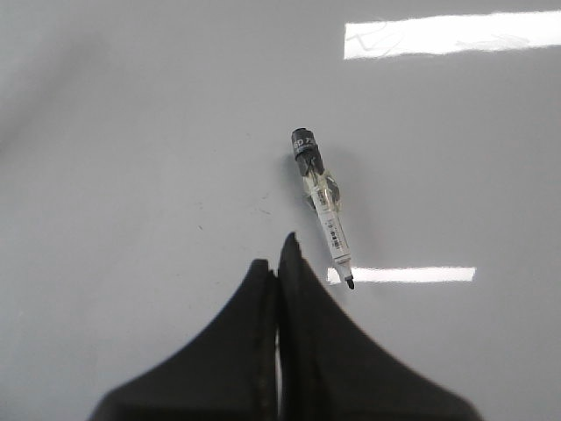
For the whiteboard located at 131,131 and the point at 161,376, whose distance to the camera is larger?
The whiteboard located at 131,131.

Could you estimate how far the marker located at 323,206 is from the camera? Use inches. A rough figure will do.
14 in.

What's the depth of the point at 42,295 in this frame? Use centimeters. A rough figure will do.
36 cm.

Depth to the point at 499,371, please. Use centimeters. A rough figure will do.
33 cm.

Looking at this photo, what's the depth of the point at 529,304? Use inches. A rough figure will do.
13 in.

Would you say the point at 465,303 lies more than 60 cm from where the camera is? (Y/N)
N.

